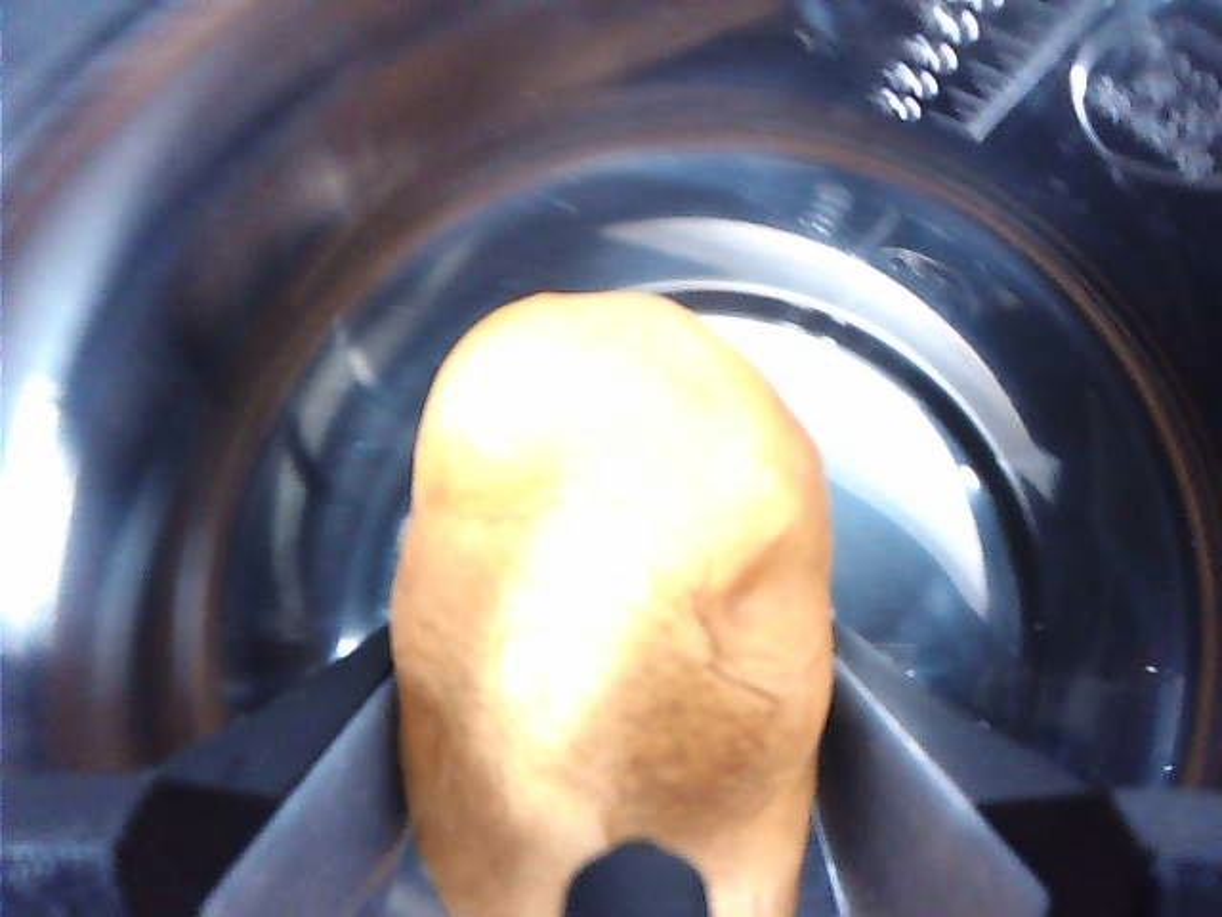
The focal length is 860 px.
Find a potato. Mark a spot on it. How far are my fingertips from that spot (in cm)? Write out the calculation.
Where the fingertips would meet: pixel (625, 621), depth ≈ 13.4 cm
Potato: pixel (611, 633), depth ≈ 8.2 cm
Forward = object depth - fingertip depth = 8.2 - 13.4 = -5.2 cm
Right of the fingertips ≈ -0.1 cm
Down from the fingertips ≈ -0.9 cm
Distance = √(forward² + right² + down²) = √((-5.2)² + (-0.1)² + (-0.9)²) = 5.3 cm
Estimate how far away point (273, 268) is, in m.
0.156
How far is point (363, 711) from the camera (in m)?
0.092
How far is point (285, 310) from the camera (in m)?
0.162
